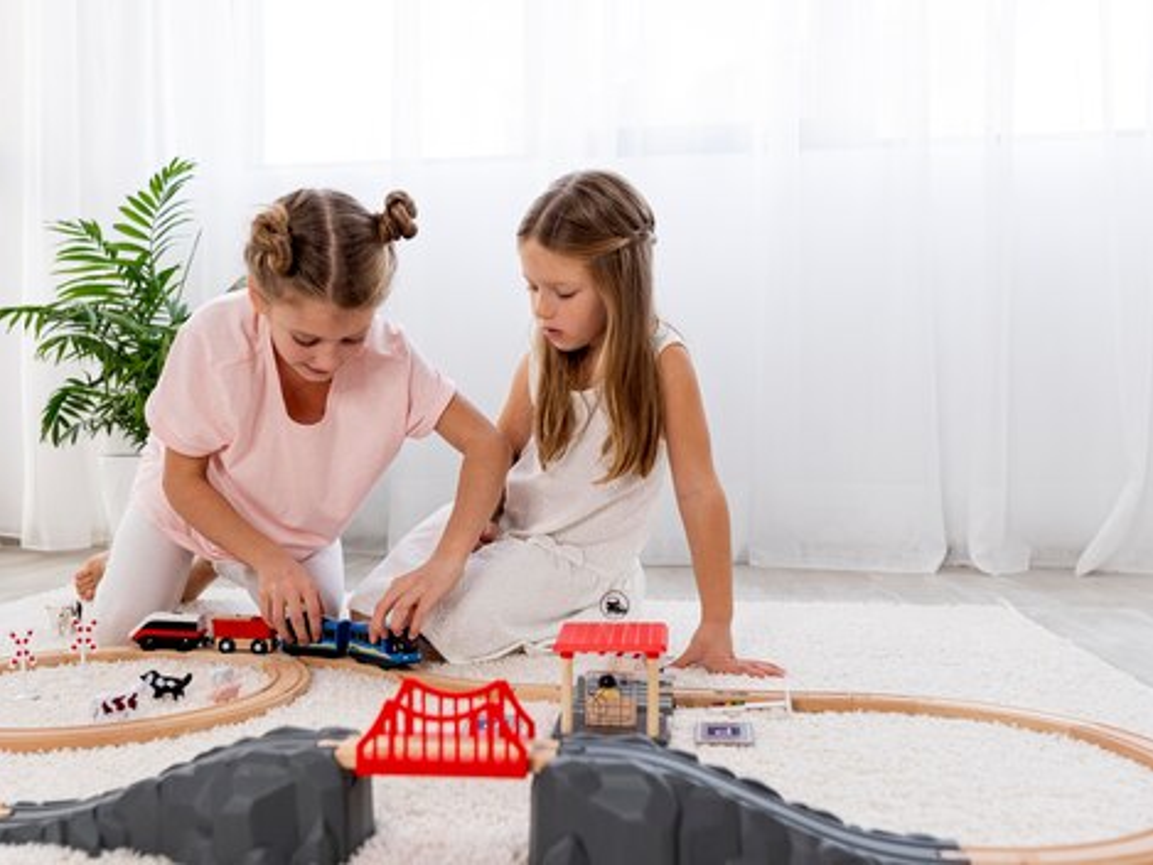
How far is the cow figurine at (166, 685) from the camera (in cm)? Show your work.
Opposite edges: (140, 677), (192, 681)
Actual size ≈ 6.3 cm
Size in the image = √((192 − 140)² + (681 − 677)²) = 52 px
Focal length ≈ 1240 px
Distance = focal length × actual size ÷ size in the image = 1240 × 6.3 ÷ 52 = 150.2 cm
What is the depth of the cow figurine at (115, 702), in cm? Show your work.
Opposite edges: (92, 713), (143, 694)
Actual size ≈ 6.2 cm
Size in the image = √((143 − 92)² + (713 − 694)²) = 54 px
Distance = focal length × actual size ÷ size in the image = 1240 × 6.2 ÷ 54 = 142.4 cm
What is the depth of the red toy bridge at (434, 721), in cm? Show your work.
Opposite edges: (364, 731), (536, 735)
Actual size ≈ 12.7 cm
Size in the image = √((536 − 364)² + (735 − 731)²) = 172 px
Distance = focal length × actual size ÷ size in the image = 1240 × 12.7 ÷ 172 = 91.6 cm
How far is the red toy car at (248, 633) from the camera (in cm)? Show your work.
Opposite edges: (209, 635), (277, 635)
Actual size ≈ 9.5 cm
Size in the image = 277 − 209 = 68 px
Distance = focal length × actual size ÷ size in the image = 1240 × 9.5 ÷ 68 = 173.2 cm
